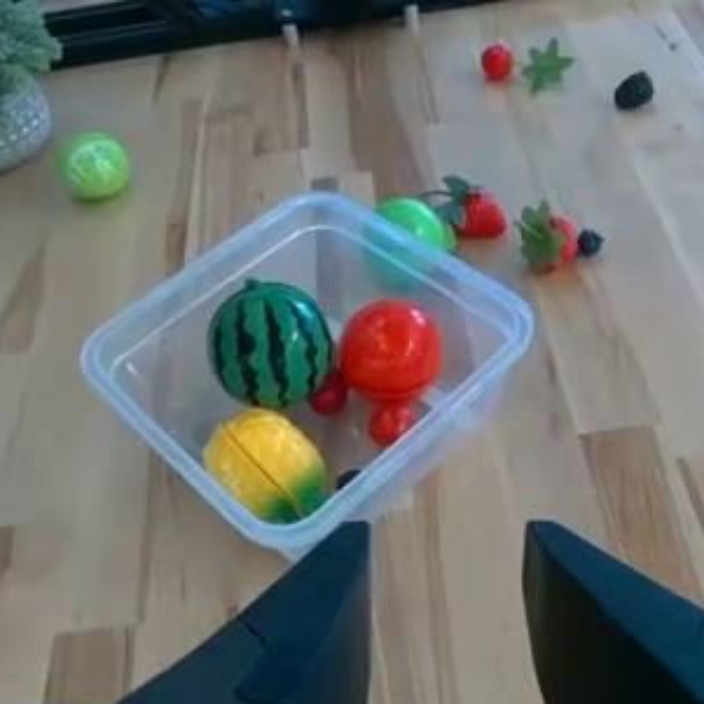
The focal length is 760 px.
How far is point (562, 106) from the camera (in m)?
0.560
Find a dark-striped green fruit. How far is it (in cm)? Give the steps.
Location: (267, 344)
Edges: (271, 281), (271, 408)
Apparent size = 408 - 281 = 127 px
True size ~ 6.3 cm
Depth = focal length * true size / apparent size = 760 * 6.3 / 127 = 37.7 cm
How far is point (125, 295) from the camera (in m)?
0.489
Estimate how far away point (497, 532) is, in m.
0.360
